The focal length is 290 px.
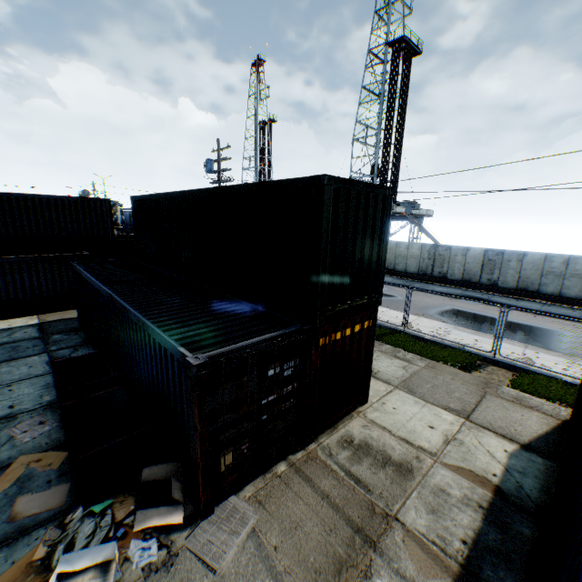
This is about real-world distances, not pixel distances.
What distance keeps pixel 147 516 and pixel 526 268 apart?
25967 mm

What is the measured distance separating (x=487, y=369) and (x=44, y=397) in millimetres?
14848

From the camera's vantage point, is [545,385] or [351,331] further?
[545,385]

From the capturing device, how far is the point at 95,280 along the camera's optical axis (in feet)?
31.4

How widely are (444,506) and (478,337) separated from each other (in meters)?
10.4

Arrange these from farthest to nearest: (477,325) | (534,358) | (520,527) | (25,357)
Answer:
(477,325) > (534,358) > (25,357) > (520,527)

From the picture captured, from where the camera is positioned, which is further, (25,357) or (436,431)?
(25,357)

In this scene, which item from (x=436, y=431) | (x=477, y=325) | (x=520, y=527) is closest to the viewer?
(x=520, y=527)

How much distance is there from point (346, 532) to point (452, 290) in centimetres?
2236

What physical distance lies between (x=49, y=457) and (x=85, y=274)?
6.57 meters

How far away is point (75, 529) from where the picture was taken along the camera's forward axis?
193 inches

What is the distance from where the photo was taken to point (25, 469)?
19.7 feet

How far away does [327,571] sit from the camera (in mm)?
4418

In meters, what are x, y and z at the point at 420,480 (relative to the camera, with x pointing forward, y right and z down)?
(6.03, 2.69, 3.93)

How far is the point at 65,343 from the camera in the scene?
11805mm

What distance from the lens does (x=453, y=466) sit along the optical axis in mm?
6418

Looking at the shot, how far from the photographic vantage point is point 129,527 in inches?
195

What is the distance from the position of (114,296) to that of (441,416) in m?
9.54

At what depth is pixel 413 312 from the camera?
1802 centimetres

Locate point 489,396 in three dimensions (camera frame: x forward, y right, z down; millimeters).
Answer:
(9094, 6209, 3282)

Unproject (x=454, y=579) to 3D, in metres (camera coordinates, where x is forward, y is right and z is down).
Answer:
(4.37, 2.45, 4.33)

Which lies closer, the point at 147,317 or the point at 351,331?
the point at 147,317

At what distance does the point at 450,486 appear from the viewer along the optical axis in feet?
19.4
